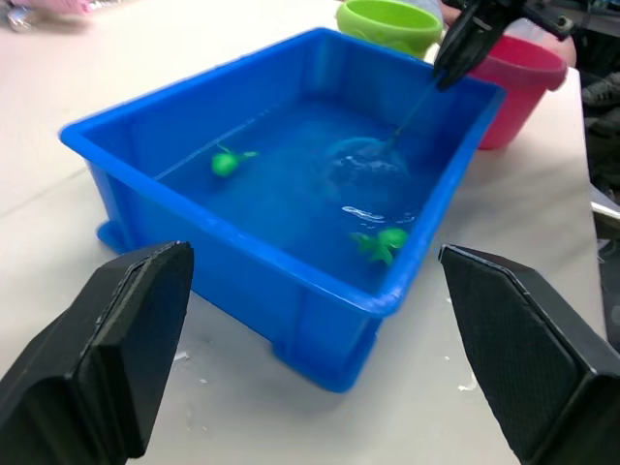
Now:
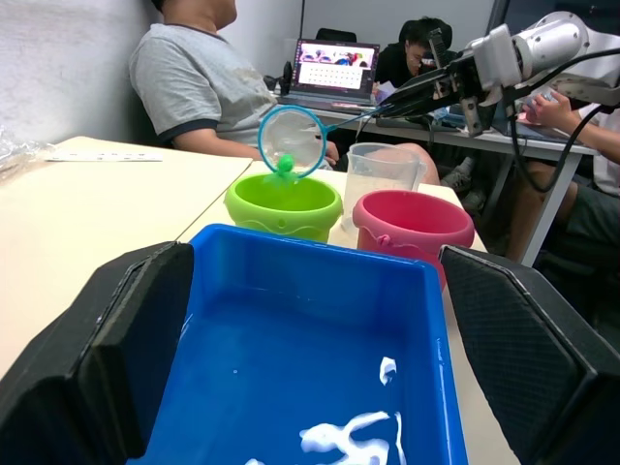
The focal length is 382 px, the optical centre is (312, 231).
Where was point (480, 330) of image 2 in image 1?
on the gripper
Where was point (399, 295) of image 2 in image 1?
[468, 115]
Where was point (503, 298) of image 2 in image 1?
on the gripper
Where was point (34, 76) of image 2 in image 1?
out of view
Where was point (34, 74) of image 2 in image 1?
out of view
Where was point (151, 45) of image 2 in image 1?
out of view
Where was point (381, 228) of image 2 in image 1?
hidden
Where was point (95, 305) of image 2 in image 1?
on the gripper
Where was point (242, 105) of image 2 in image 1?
out of view
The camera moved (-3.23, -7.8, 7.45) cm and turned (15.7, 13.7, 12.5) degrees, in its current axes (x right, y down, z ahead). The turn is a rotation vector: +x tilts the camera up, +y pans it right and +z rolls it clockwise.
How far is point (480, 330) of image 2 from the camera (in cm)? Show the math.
Match in image 1: it moves with the camera, so can't triangulate
Depth by eye ≈ 7.8 cm
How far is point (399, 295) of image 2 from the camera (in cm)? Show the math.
Match in image 1: (468, 115)
Lens distortion: small
Corrected for the turn = (468, 115) rotated by (-15.7, -13.7, -12.5) degrees = (350, 208)
Parallax in y = 208 − 295 = -87 px
Pixels from centre = 208 − 231 = -23 px
Depth = (focal length × move down − pixels from centre × move ahead) / parallax = (382 × (-7.8) − (-23) × 7.45) / (-87) = (-2979.6 − (-171.35)) / (-87) = -2808.25 / (-87) = 32.3 cm
